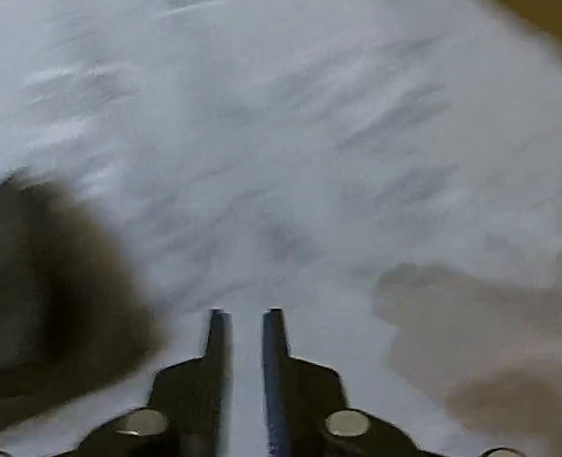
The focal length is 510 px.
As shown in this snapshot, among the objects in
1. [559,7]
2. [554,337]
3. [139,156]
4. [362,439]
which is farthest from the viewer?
[559,7]

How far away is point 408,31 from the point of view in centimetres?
26.8

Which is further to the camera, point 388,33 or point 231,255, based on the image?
point 388,33

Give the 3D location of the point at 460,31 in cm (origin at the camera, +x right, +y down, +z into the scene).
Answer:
(10.5, -11.2, 26.7)

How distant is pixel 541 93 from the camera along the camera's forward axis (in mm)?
238

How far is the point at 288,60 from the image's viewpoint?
0.261 metres

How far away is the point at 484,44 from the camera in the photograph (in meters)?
0.260

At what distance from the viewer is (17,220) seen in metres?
0.212

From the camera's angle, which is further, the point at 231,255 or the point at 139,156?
the point at 139,156

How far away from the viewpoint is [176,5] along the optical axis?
297 mm

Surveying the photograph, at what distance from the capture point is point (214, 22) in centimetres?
28.3

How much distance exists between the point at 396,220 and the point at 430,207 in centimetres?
1.6

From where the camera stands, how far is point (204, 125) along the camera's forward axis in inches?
9.46

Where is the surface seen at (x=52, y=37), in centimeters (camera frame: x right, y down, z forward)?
(-14.9, -12.4, 29.4)

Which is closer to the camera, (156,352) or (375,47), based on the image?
(156,352)

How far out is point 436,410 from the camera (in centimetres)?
16.5

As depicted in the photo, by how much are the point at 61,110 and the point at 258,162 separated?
118 millimetres

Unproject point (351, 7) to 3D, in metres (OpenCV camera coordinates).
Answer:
(0.043, -0.130, 0.282)

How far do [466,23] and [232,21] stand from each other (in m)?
0.140

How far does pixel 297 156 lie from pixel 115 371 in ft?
0.393

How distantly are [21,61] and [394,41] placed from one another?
0.230 meters

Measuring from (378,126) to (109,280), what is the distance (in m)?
0.138

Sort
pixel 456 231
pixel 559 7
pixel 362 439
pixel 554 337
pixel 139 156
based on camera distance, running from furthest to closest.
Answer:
pixel 559 7 → pixel 139 156 → pixel 456 231 → pixel 554 337 → pixel 362 439
